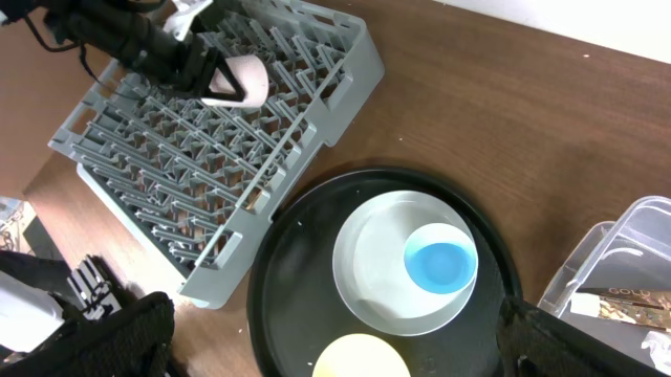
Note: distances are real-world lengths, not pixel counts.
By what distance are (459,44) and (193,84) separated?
1.341 feet

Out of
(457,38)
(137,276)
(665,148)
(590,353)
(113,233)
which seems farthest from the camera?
(113,233)

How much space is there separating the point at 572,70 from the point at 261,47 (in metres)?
0.533

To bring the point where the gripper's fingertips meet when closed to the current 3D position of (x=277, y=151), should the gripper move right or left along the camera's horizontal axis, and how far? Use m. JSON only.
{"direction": "left", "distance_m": 0.076}

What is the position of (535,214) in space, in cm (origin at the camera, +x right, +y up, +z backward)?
(25.5, -3.3, -42.5)

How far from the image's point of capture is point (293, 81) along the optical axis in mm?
604

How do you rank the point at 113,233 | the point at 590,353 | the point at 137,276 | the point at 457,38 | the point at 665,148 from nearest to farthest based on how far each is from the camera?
1. the point at 590,353
2. the point at 665,148
3. the point at 457,38
4. the point at 137,276
5. the point at 113,233

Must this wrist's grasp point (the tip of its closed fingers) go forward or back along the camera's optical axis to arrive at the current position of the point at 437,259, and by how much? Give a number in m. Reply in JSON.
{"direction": "forward", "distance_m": 0.274}

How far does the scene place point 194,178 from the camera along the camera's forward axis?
24.50 inches

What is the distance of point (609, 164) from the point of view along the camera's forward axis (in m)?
0.414

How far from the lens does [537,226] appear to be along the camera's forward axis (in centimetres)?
41.9

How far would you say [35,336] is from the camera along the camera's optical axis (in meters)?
0.411

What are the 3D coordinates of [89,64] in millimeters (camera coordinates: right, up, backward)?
(-571, 291, -791)

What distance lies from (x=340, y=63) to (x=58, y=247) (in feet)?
2.347

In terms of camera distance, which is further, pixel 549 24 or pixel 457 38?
pixel 457 38

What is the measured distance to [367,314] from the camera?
17.48 inches

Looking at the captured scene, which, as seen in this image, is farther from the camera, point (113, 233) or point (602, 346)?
point (113, 233)

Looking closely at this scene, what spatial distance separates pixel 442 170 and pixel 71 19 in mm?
461

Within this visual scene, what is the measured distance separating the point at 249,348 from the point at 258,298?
0.236ft

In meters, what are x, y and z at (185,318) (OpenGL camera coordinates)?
(-0.241, -0.215, -0.553)

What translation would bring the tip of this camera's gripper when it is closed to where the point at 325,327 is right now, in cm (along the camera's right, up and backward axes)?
(-0.9, -15.7, -37.2)

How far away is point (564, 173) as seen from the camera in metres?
0.428

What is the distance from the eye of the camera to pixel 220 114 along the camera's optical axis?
641 millimetres

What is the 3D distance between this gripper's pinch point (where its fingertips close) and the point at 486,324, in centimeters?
37.8

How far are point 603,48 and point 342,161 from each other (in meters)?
0.394

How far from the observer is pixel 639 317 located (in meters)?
0.329

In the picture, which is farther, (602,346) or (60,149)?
(60,149)
